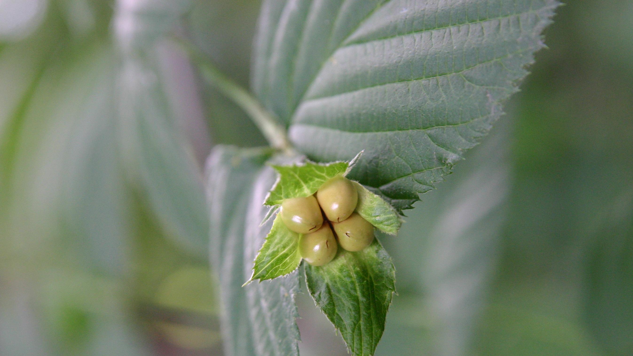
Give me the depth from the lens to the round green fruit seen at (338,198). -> Its depth is about 10.3 cm.
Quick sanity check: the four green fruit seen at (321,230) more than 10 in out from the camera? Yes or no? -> No
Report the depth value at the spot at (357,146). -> Roughly 11.5 cm from the viewpoint.
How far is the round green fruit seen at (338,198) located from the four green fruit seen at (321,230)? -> Around 0.6 cm, point to point.
